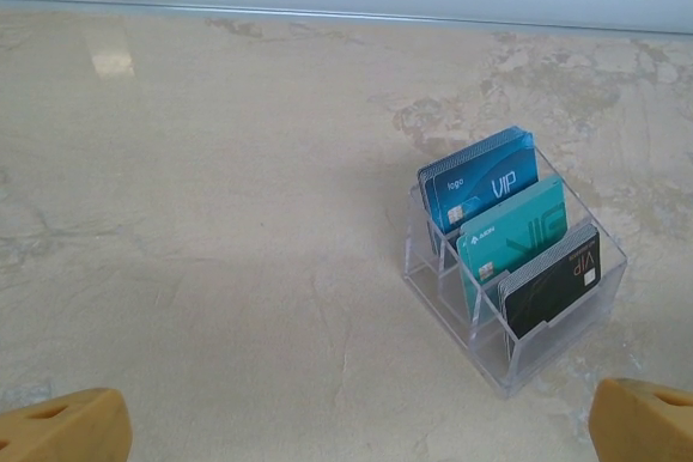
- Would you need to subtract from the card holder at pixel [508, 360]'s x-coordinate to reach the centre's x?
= yes
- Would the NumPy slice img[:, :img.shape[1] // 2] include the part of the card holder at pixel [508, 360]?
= no
